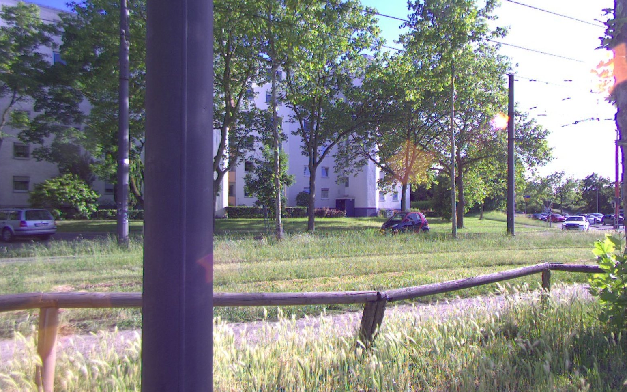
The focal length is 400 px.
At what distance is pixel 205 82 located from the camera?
2.00 meters

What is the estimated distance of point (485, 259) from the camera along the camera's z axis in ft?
33.8

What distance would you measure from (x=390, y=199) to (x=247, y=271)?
52.6 m

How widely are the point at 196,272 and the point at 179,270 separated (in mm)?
356

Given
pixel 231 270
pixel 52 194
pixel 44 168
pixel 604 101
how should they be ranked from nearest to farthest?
pixel 604 101 → pixel 231 270 → pixel 52 194 → pixel 44 168

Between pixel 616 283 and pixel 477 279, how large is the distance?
11.0 feet

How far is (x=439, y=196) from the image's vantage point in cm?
4766

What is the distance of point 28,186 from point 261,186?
798 inches

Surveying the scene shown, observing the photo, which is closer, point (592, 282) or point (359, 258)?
point (592, 282)

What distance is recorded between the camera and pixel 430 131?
31.2 m

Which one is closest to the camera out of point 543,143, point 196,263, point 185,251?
point 196,263

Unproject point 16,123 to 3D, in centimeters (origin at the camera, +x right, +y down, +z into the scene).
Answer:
(-2178, -510, 3078)

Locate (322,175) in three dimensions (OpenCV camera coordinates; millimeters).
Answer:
(1301, -2526, 53068)

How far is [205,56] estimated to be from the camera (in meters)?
2.01

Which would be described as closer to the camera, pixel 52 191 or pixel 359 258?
pixel 359 258

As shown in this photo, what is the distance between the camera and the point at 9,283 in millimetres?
6780

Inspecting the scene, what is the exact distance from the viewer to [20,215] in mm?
18101

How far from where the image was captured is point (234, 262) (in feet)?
32.1

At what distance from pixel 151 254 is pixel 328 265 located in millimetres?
4701

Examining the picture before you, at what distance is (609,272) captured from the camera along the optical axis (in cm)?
419

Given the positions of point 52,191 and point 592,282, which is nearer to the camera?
point 592,282

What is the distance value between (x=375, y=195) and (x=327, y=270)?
164 ft

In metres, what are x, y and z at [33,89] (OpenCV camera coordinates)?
(-17.85, -6.52, 26.76)
